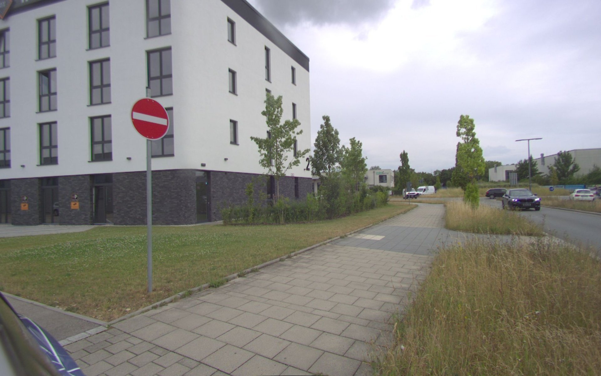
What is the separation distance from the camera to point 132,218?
17152 millimetres

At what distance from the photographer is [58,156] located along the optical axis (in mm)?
18769

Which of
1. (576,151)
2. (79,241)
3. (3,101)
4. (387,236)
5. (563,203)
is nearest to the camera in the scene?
(387,236)

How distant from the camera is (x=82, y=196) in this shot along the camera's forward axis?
1821 cm

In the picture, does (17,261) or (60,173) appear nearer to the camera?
(17,261)

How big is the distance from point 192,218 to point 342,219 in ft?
26.1

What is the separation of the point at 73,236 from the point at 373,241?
1228 centimetres

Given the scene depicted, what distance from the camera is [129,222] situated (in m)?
17.3

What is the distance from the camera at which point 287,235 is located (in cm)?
1014

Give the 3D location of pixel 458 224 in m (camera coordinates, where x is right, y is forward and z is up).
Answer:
(6.31, 12.09, -1.40)

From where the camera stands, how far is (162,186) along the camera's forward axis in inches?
651

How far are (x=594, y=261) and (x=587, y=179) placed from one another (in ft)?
275

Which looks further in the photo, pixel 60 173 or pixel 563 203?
pixel 563 203

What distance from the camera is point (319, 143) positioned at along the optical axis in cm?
2168

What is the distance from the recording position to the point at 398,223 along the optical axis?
14.8 m

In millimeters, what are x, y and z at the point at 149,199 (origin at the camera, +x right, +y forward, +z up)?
(-7893, 16853, -646)

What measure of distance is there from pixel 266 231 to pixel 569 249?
336 inches

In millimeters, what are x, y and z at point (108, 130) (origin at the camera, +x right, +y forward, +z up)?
(-10957, 18227, 3212)

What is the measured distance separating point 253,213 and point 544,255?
10.7m

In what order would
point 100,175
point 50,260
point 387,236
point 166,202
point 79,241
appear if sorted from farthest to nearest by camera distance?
point 100,175 > point 166,202 > point 79,241 > point 387,236 > point 50,260

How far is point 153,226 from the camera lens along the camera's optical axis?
16.8 metres

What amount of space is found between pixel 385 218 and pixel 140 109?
1415 cm

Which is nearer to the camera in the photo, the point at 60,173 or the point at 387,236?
the point at 387,236
